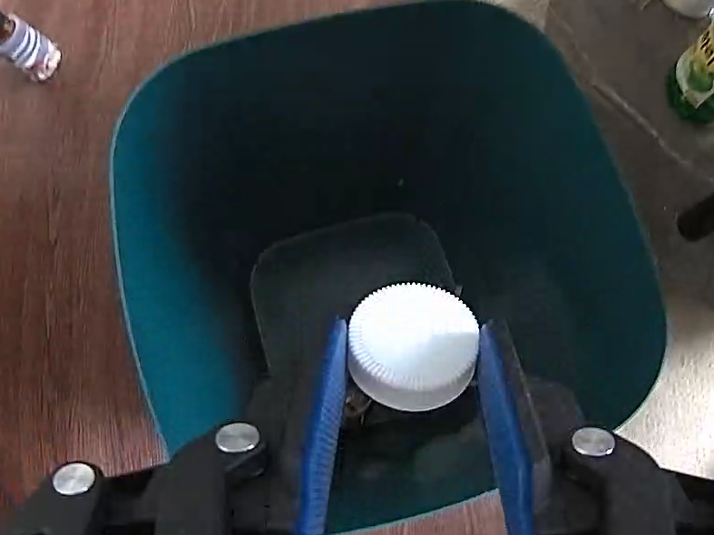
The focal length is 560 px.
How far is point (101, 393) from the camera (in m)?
0.436
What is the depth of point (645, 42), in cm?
47.8
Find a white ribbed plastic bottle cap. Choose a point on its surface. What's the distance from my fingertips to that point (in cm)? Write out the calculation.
Where the fingertips would meet: at (410, 338), depth ≈ 13.1 cm
White ribbed plastic bottle cap: at (414, 338), depth ≈ 12.3 cm
Ahead = object depth - fingertip depth = 12.3 - 13.1 = -0.8 cm
Right of the fingertips ≈ 0.1 cm
Down from the fingertips ≈ -0.2 cm
Distance = √(ahead² + right² + down²) = √((-0.8)² + 0.1² + (-0.2)²) = 0.8 cm
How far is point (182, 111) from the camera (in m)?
0.266
